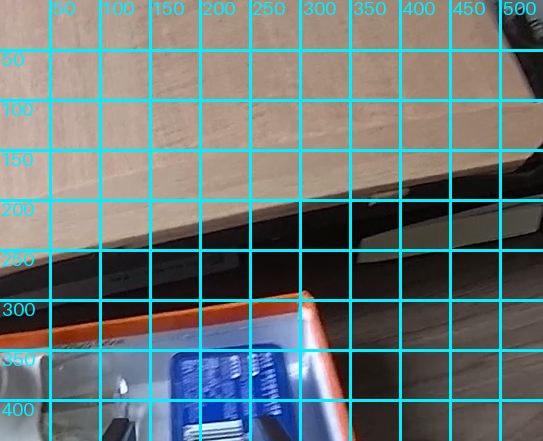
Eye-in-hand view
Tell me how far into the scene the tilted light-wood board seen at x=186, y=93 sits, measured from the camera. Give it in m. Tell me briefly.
It's roughly 0.314 m from the lens.

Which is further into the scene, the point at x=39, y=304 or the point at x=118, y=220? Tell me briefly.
That's the point at x=39, y=304.

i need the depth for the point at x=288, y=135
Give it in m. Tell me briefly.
I'd say 0.310 m.

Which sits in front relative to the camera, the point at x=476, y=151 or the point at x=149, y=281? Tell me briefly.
The point at x=476, y=151 is nearer the lens.

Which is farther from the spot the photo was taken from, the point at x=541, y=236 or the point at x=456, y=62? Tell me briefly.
The point at x=541, y=236 is deeper.

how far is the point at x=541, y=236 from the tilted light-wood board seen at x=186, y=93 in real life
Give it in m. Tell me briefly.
Estimated: 0.264 m.

